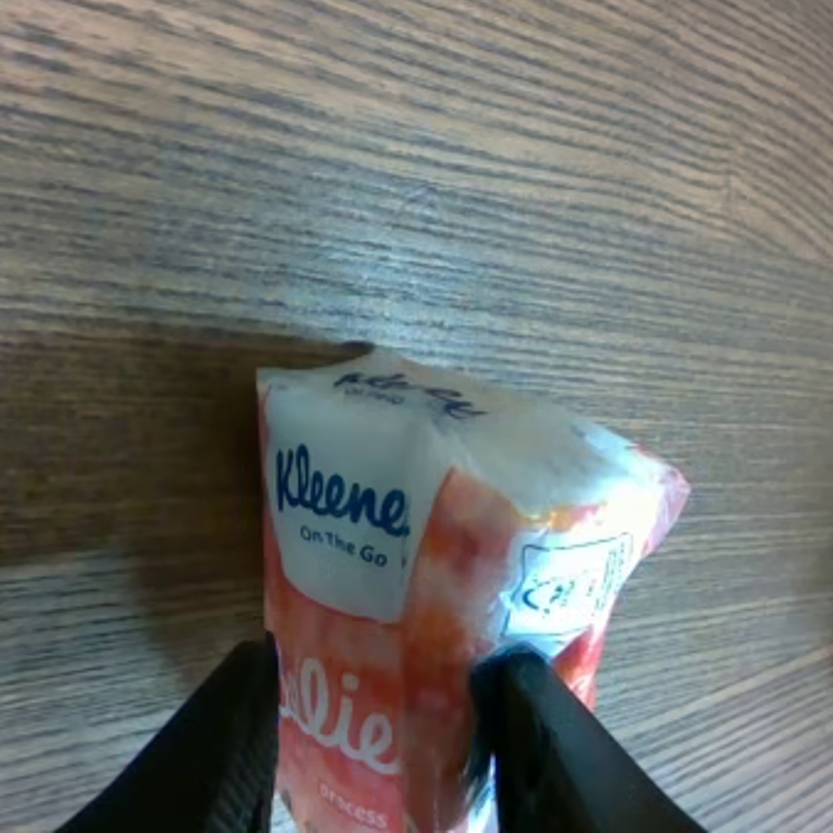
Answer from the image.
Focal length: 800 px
Lining up the fingers on the red-and-white Kleenex tissue pack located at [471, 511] means moving them nine millimetres to the right and twenty-six millimetres up.
